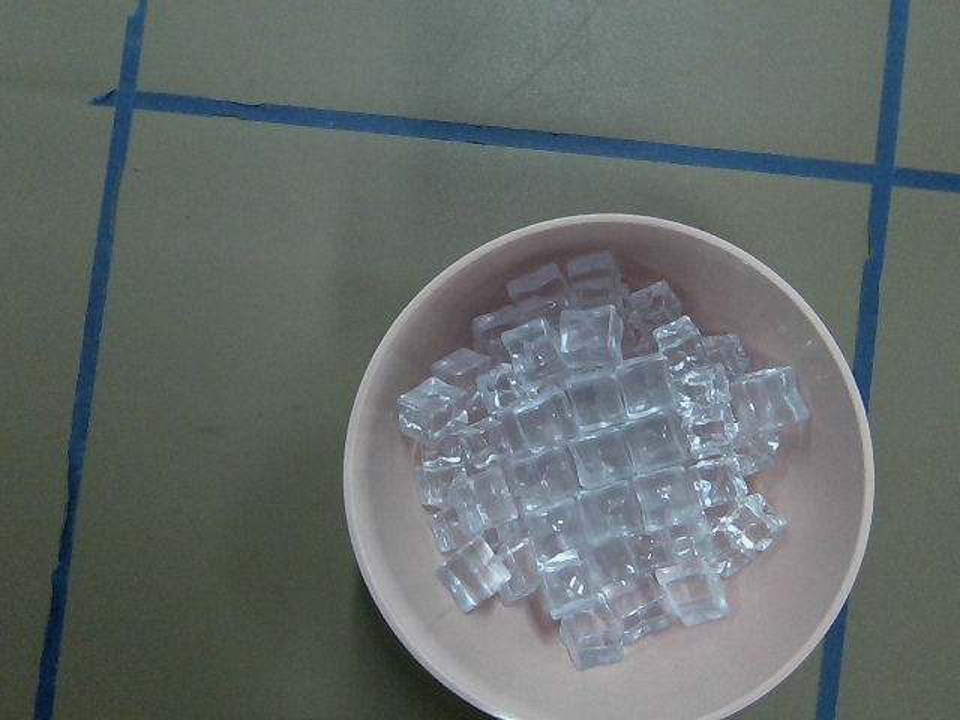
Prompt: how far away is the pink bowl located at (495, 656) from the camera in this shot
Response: 11.9 in

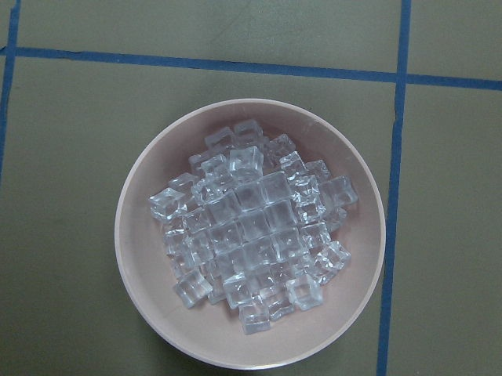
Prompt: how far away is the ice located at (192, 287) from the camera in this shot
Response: 12.6 in

